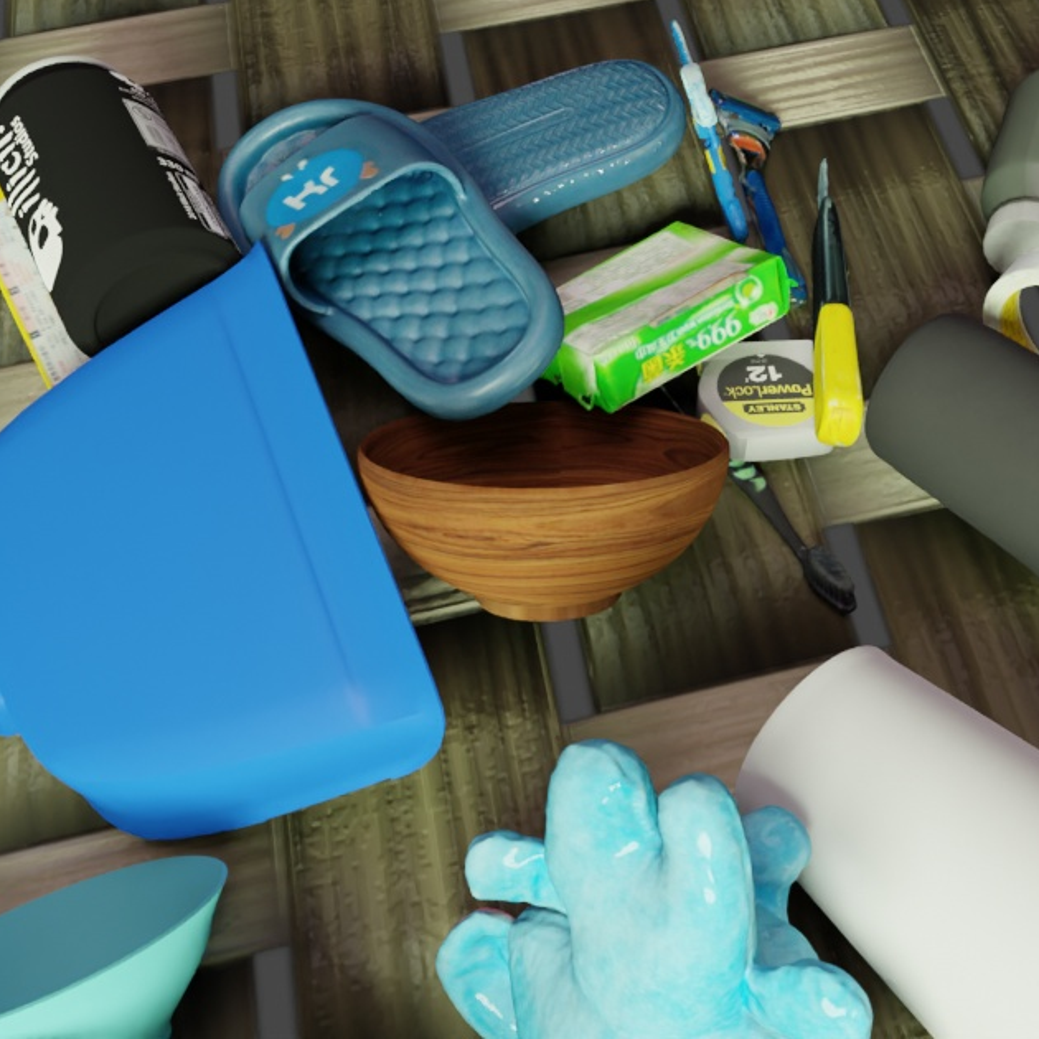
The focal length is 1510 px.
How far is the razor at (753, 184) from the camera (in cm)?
76.3
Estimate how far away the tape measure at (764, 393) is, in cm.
68.3
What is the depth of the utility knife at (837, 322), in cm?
70.6
